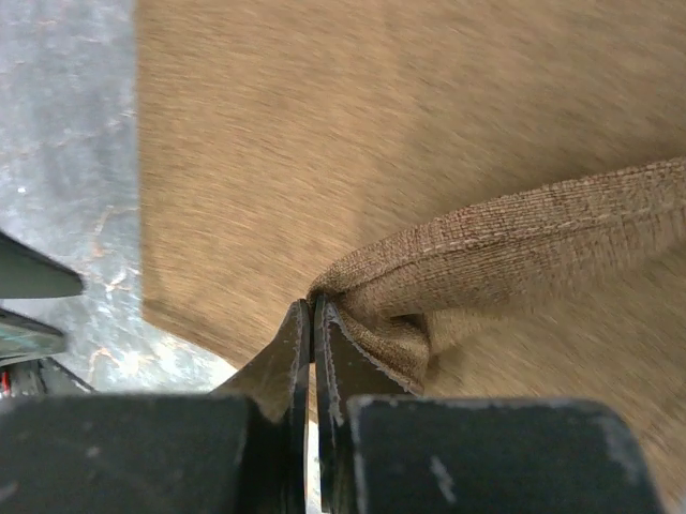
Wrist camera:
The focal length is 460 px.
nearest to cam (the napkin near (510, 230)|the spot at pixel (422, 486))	spot at pixel (422, 486)
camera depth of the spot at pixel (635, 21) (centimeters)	11.1
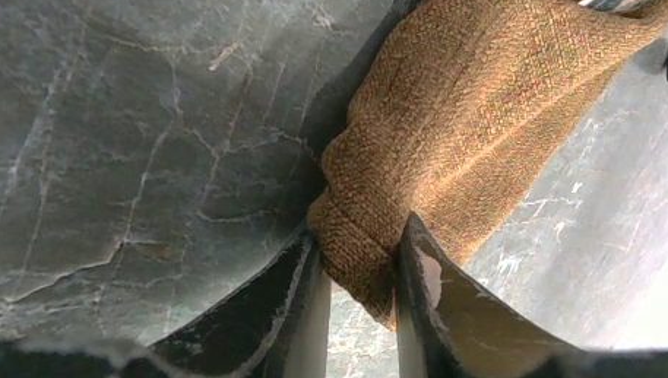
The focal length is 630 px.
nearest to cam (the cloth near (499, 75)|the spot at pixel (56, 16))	spot at pixel (56, 16)
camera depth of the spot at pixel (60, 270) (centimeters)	10.5
